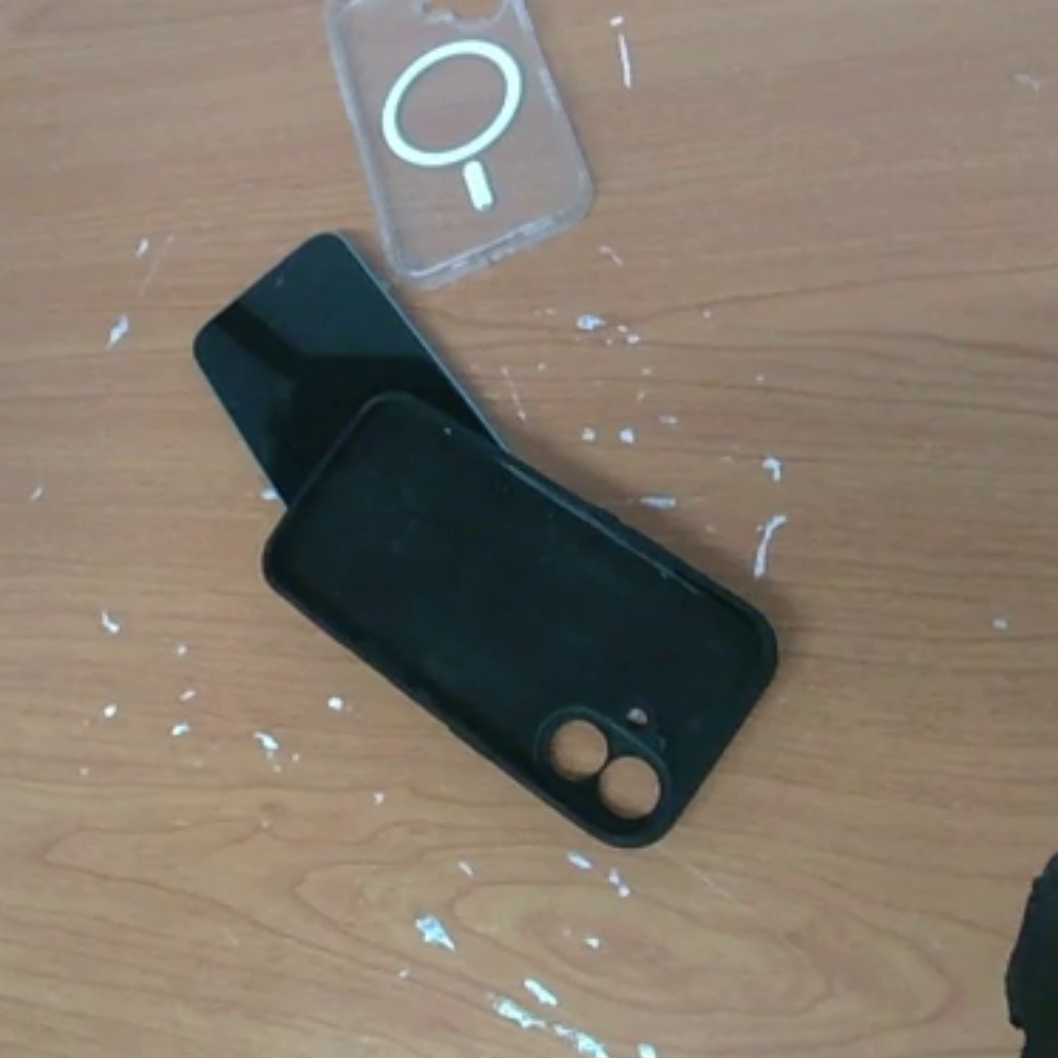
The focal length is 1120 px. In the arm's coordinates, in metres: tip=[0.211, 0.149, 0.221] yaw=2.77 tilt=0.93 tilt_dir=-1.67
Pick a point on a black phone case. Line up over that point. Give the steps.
Black phone case: pixel (480, 582)
Spot straight below the gripper: (781, 942)
Gap right in the picture: about -0.075 m
Gap up in the picture: about 0.102 m
Picture right, in the arm's axes = (cos(yaw), sin(yaw)) = (cos(2.77), sin(2.77)) = (-0.932, 0.363)
Picture up, in the arm's axes = (-sin(yaw), cos(yaw)) = (-0.363, -0.932)
Move = gap right * picture right + gap up * picture up = -0.075 * (-0.932, 0.363) + 0.102 * (-0.363, -0.932) = (0.033, -0.122) m
Goal = tip + move = (0.211, 0.149) + (0.033, -0.122) = (0.244, 0.027) m
Distance to move = sqrt(0.033^2 + (-0.122)^2) = 0.126 m
Lined up before moving (within 0.02 m)? 0.126 >= 0.02, so no
